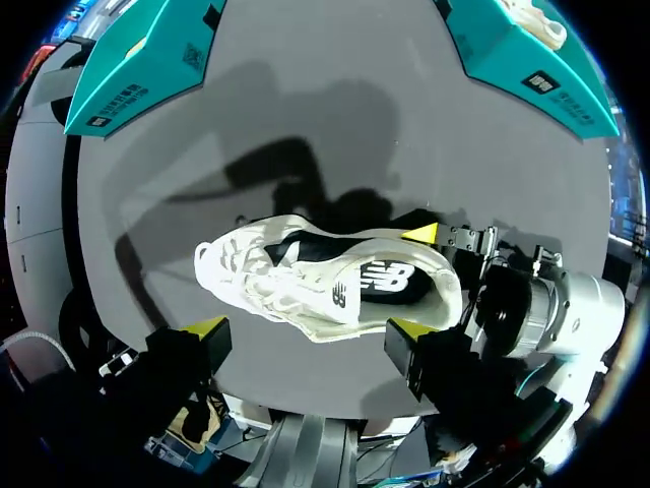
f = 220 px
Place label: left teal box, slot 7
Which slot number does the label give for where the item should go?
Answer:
The label gives slot 7.
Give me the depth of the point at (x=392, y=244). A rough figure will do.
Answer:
17 cm
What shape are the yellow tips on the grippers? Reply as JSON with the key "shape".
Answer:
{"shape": "triangular"}
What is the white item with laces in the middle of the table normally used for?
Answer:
It is worn on the foot for walking, running or other everyday activity.
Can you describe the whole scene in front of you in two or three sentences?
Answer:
A white and black New Balance shoe lies on its own in the middle of a grey table, with robot grippers with yellow tips close to it. Two teal boxes sit at the far corners of the table, and the one on the right has a pale shoe in it. Shadows fall across the tabletop, and cables and other equipment can be seen around the edges.
